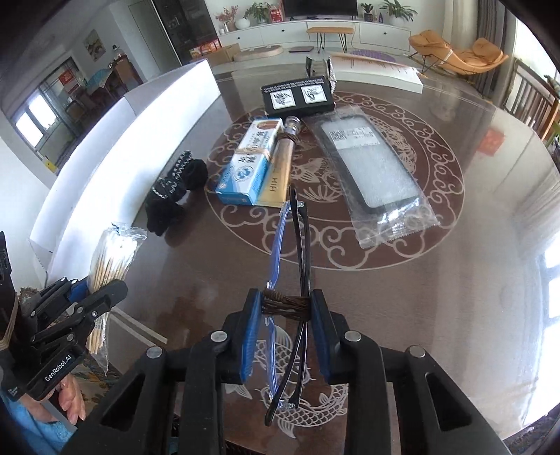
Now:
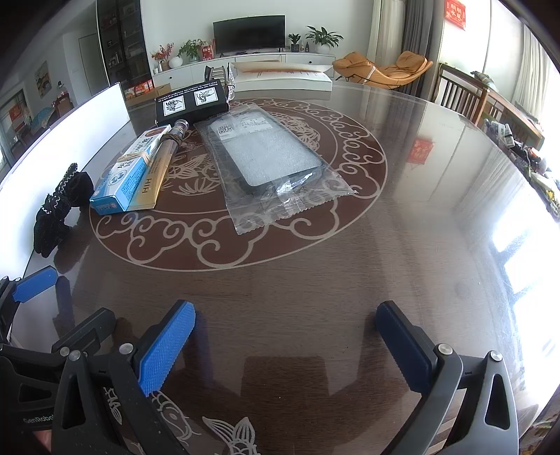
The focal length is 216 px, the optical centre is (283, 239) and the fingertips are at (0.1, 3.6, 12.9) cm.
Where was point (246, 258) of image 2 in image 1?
[363, 264]
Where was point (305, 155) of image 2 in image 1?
[407, 182]
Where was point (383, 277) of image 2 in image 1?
[444, 292]
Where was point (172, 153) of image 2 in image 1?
[291, 153]
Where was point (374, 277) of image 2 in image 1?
[439, 290]
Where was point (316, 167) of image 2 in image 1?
[415, 196]
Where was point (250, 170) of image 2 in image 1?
[367, 191]
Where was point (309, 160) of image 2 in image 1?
[410, 187]
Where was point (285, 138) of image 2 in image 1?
[391, 158]
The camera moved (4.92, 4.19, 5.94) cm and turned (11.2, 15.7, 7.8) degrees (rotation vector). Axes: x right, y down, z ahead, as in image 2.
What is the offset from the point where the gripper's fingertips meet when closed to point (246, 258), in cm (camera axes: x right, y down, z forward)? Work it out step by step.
Match in image 1: (363, 264)
Lens distortion: too large to triangulate
Depth by eye ~ 13.5 cm
Right of the camera = (x - centre x) * depth / focal length = (246 - 283) * 13.5 / 216 = -2.3 cm
Down from the camera = (y - centre y) * depth / focal length = (258 - 239) * 13.5 / 216 = 1.2 cm
From the fingertips = (right, down, depth) - fingertips = (-2.3, 1.2, 13.5) - (0.1, 3.6, 12.9) = (-2.4, -2.4, 0.6) cm
Would the fingertips close on that exact spot? no
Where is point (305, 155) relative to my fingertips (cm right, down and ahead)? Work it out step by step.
Match in image 1: (407, 182)
Lens distortion: too large to triangulate
Depth by eye ~ 18.2 cm
Right of the camera ~ 2.0 cm
Down from the camera ~ -7.5 cm
From the fingertips = (right, down, depth) - fingertips = (2.0, -7.5, 18.2) - (0.1, 3.6, 12.9) = (1.9, -11.1, 5.3) cm
Would the fingertips close on that exact spot? no
